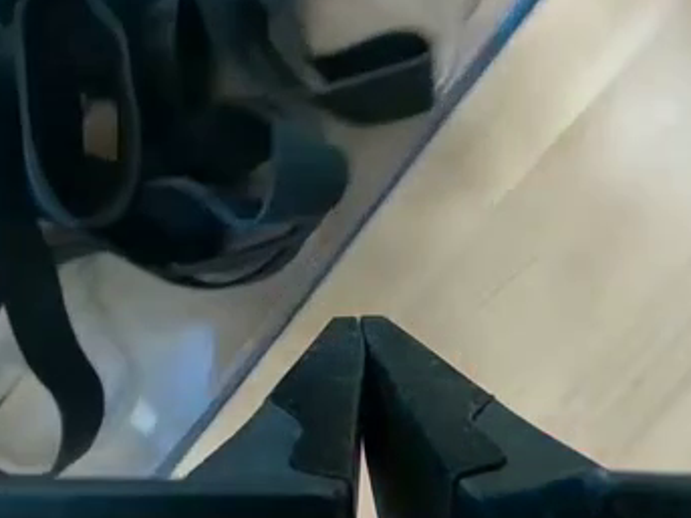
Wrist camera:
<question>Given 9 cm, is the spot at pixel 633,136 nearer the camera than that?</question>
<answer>No</answer>
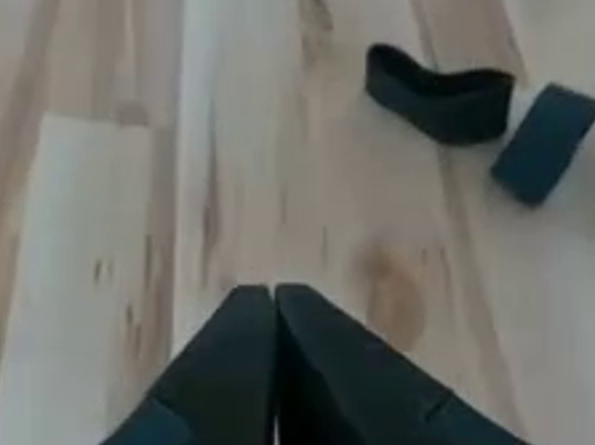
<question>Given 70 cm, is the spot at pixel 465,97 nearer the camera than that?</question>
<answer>Yes</answer>
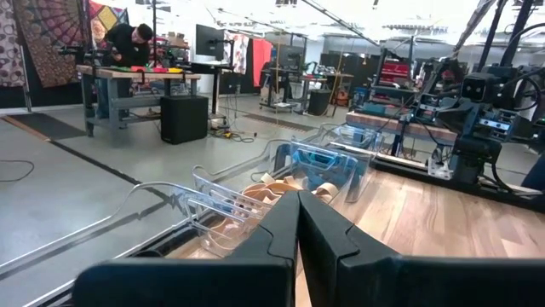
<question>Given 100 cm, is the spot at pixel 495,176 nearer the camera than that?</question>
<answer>Yes</answer>
